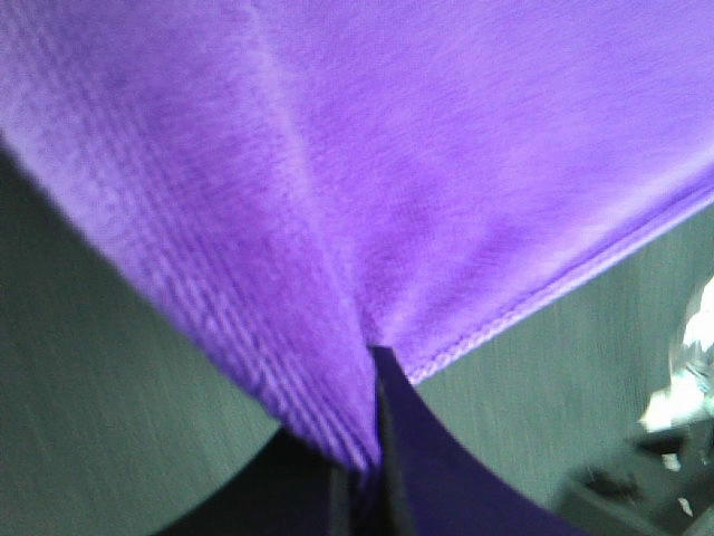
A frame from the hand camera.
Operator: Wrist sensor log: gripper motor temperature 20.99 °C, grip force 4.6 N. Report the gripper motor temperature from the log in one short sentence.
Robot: The gripper motor temperature is 20.99 °C.
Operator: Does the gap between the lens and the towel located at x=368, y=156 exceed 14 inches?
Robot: no
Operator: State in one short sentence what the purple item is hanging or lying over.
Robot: The purple item is over a dark grey-green surface.
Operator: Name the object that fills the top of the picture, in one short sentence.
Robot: It is a purple cloth that looks like a towel.
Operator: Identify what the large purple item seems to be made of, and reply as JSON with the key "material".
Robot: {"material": "fabric"}
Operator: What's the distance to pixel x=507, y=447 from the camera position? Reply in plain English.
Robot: 9.3 inches.
